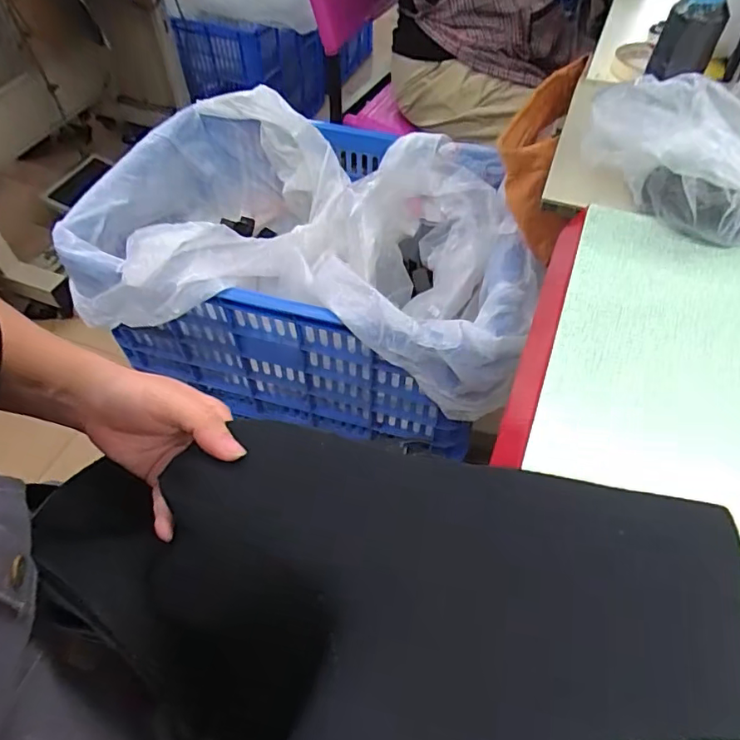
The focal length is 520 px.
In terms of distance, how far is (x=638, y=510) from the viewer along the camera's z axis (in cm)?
28.3

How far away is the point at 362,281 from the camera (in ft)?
1.939

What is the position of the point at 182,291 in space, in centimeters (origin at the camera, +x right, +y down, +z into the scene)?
(-21.9, -9.2, 61.2)

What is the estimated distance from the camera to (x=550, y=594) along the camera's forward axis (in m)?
0.263

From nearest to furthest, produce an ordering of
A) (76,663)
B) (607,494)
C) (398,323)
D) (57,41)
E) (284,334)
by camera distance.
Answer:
(607,494), (76,663), (398,323), (284,334), (57,41)

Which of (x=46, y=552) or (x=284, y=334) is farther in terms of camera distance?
(x=284, y=334)

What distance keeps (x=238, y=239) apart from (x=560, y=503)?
518 mm

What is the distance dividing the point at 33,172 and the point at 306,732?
204.7cm

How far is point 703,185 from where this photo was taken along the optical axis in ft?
1.244

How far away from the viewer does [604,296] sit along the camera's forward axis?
0.386 m

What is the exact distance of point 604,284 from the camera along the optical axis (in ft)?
1.284

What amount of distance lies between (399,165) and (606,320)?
534 mm

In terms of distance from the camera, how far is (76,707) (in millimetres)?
314

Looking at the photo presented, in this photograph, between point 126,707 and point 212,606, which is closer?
point 212,606

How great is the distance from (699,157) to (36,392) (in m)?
0.470

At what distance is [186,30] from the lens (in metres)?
1.455

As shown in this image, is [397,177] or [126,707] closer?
[126,707]

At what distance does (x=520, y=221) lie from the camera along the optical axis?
2.131 feet

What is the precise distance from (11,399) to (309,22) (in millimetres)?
1576

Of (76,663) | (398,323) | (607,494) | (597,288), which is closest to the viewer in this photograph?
(607,494)

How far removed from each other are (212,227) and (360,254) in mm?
207

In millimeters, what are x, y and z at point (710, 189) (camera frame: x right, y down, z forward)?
(248, -131, 382)

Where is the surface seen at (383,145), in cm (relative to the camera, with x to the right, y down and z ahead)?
(2.2, -36.3, 84.7)
